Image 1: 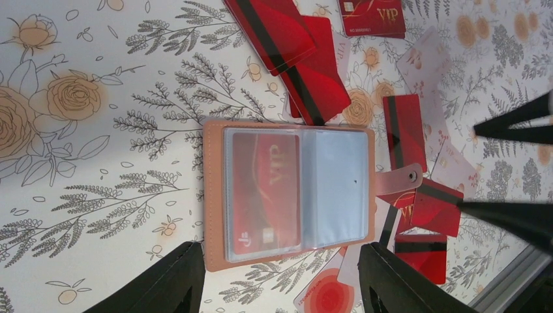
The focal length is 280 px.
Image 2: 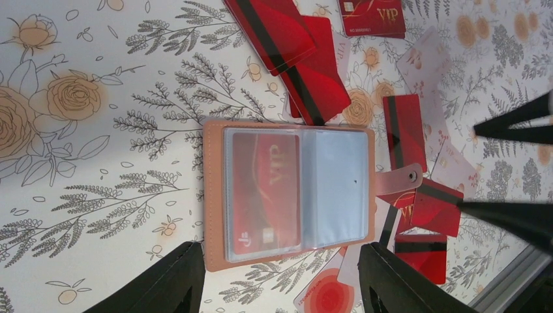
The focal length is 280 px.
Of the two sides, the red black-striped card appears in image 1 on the right.
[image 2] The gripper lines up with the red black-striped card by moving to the right.
